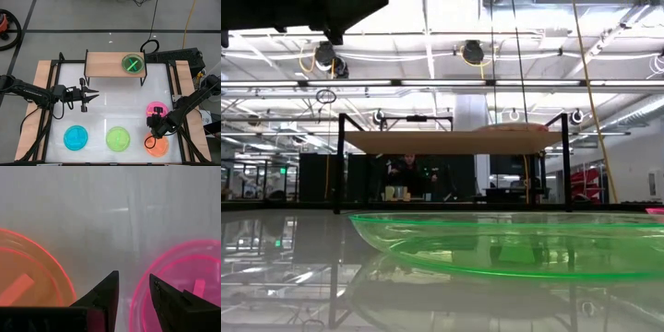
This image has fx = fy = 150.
| distance from fingertips to the pink plate @ 209,272 | 115 millimetres |
| gripper move toward the orange plate @ 6,277 | 121 millimetres to the left, 21 millimetres down, 32 millimetres forward |
